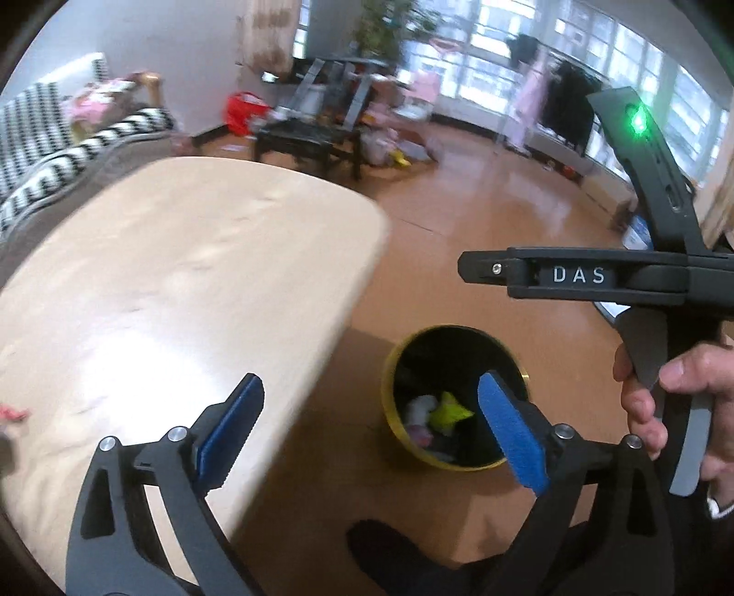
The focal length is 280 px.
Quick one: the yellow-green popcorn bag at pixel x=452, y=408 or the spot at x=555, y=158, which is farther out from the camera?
the spot at x=555, y=158
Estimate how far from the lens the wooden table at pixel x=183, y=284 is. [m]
0.207 m
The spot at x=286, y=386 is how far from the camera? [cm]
16.6 cm
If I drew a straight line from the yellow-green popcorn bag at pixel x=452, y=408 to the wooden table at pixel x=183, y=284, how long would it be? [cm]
50.8 cm
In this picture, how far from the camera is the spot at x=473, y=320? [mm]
811 mm
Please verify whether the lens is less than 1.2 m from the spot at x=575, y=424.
yes
